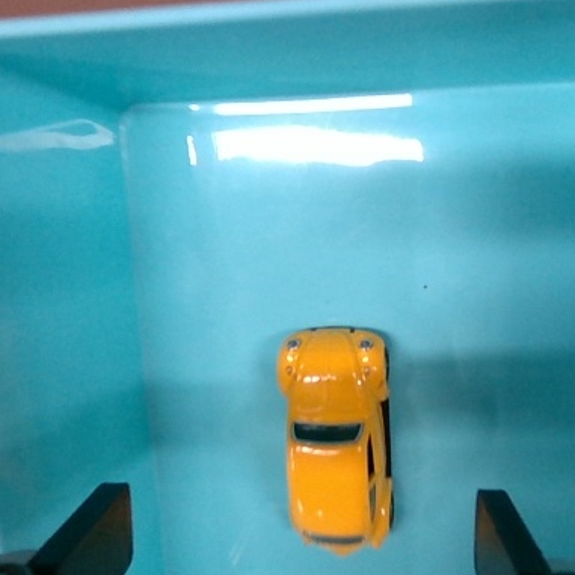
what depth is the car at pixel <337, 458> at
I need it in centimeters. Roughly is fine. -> 24 cm.
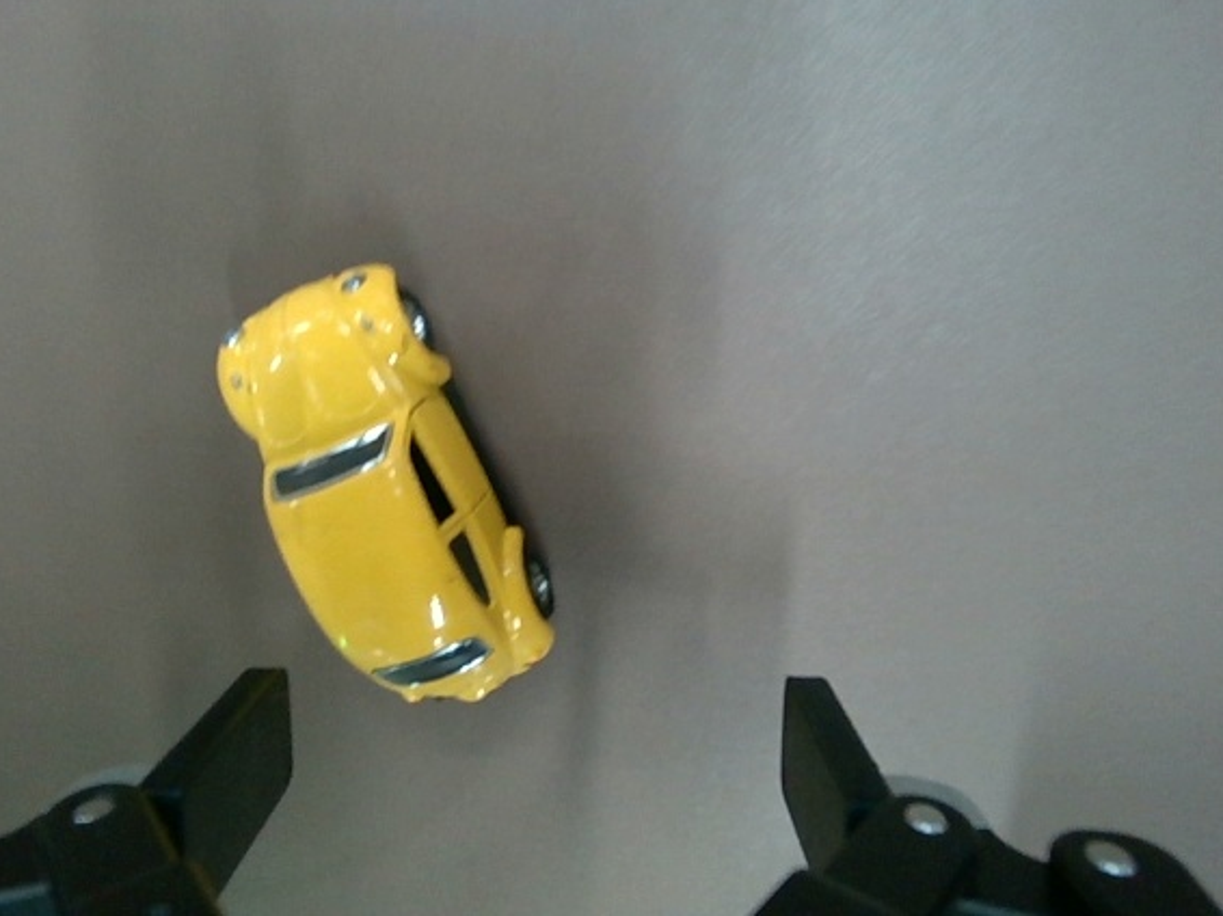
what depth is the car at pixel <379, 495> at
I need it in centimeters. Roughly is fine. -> 17 cm.
